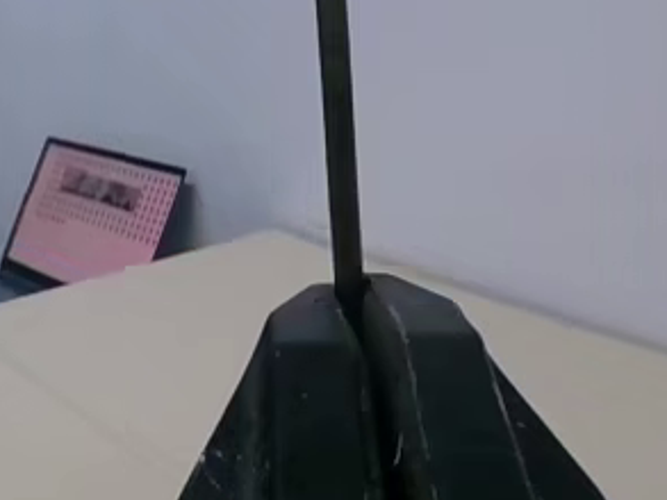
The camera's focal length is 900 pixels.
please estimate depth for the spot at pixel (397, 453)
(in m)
approximately 0.071 metres
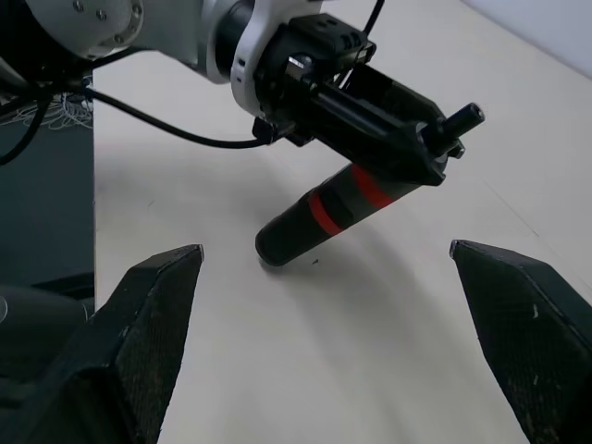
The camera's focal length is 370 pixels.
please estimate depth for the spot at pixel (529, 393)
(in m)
approximately 0.069 metres
